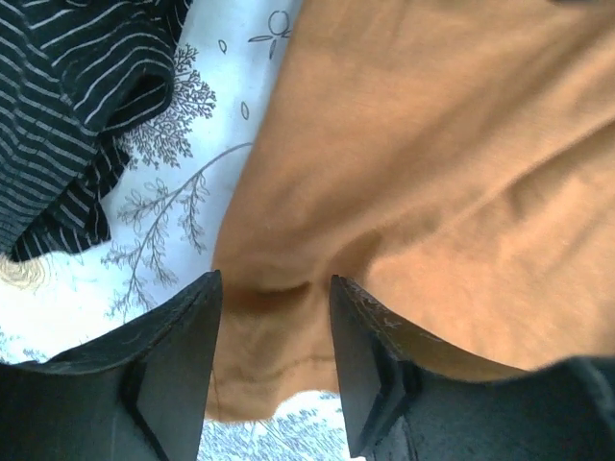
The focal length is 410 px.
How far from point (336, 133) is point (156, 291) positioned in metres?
0.109

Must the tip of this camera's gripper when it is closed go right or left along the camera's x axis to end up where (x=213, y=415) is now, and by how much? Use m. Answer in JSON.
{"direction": "left", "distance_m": 0.025}

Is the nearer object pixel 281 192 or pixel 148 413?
pixel 148 413

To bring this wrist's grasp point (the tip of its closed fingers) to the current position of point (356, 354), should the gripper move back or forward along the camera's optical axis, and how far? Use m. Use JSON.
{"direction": "back", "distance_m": 0.050}

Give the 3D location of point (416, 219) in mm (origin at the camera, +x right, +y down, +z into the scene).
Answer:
(35, -4, 136)

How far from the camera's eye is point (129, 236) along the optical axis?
170 mm

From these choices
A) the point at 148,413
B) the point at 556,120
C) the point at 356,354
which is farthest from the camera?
the point at 556,120

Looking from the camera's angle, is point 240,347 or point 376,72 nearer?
point 376,72

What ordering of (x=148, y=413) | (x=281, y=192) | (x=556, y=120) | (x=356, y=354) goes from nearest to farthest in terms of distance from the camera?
(x=148, y=413)
(x=356, y=354)
(x=556, y=120)
(x=281, y=192)

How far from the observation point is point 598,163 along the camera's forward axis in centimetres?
13.3

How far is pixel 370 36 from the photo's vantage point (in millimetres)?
119

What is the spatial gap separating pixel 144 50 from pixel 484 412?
0.376ft

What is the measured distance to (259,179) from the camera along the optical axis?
0.466 ft

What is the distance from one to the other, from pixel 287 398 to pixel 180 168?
10.5 centimetres

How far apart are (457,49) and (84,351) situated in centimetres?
12.1

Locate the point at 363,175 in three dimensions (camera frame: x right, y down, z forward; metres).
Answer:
(0.018, -0.018, 0.137)

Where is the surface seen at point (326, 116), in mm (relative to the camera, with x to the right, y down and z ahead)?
(6, -35, 129)

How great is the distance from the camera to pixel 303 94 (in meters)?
0.127

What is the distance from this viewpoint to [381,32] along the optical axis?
0.389 ft

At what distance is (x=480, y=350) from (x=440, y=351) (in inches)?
4.13

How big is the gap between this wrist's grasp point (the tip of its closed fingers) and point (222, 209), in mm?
37

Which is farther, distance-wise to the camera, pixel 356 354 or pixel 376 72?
pixel 376 72

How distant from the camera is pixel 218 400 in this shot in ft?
0.518

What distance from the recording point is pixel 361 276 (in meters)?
0.150

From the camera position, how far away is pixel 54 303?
0.630 ft

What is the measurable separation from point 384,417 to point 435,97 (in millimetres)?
93

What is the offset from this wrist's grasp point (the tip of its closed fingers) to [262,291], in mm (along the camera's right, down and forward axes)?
(-5, 3, 10)
